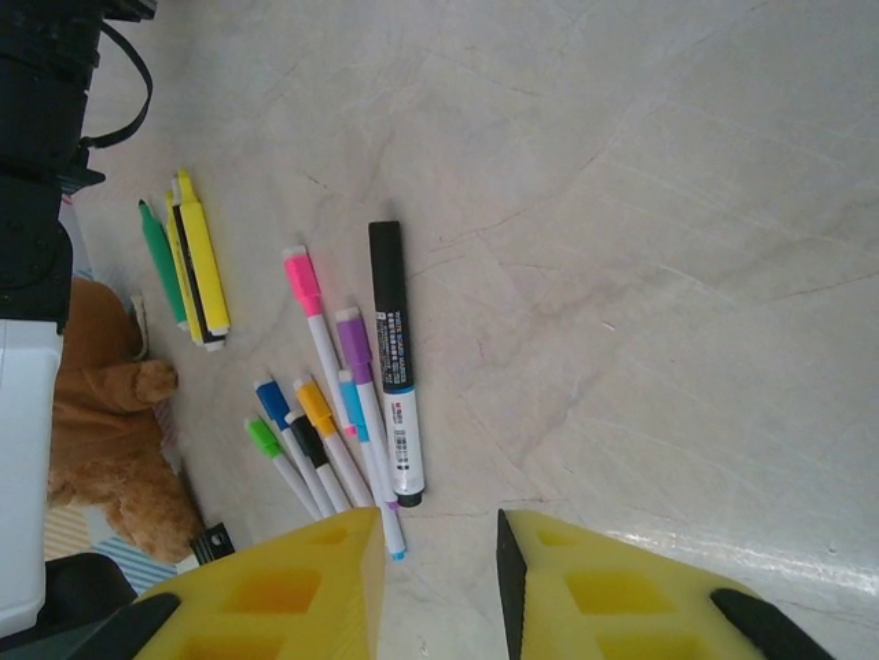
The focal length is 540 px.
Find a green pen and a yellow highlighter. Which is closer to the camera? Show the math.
Green pen: pixel (160, 253), depth ≈ 45.1 cm
Yellow highlighter: pixel (199, 268), depth ≈ 39.7 cm
Comparison: 39.7 < 45.1
Answer: yellow highlighter
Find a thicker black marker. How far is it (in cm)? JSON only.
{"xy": [392, 358], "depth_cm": 25.8}
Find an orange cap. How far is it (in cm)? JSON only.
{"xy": [313, 402], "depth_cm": 33.3}
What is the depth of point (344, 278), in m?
0.295
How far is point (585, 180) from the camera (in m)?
0.184
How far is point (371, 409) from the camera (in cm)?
29.2
